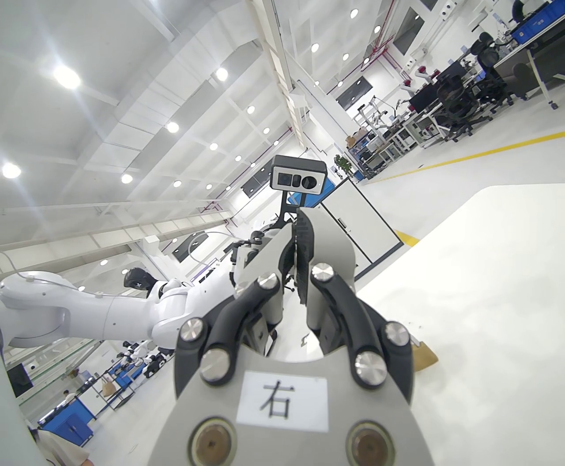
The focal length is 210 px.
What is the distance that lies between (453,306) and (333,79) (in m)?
8.00

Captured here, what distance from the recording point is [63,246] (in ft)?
13.52

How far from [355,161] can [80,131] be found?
6334 millimetres

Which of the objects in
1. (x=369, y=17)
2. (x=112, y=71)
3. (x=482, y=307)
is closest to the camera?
(x=482, y=307)

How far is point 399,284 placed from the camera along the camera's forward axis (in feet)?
1.48

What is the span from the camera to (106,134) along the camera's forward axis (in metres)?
3.32

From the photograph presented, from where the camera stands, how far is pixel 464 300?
0.988 feet

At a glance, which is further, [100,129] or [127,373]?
[127,373]

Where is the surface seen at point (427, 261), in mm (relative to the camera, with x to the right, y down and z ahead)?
(300, 84, 437)

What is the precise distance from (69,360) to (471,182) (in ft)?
26.89

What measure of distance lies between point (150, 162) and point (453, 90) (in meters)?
6.09

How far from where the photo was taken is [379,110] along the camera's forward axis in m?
6.29

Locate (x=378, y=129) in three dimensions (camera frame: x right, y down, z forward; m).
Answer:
(2.745, -2.712, 6.139)

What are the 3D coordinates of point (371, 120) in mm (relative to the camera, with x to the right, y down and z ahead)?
(2635, -3088, 6372)

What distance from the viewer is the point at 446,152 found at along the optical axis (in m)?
3.54

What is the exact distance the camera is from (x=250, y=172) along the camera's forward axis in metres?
6.67

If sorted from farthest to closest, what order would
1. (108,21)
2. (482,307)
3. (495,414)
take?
(108,21) → (482,307) → (495,414)

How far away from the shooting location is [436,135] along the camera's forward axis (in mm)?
4492

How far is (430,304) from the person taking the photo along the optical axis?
344mm

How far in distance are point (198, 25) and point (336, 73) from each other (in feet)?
15.57

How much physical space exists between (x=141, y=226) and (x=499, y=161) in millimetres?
7287

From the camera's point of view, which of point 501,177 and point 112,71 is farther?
point 112,71

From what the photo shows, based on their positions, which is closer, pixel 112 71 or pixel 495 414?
pixel 495 414
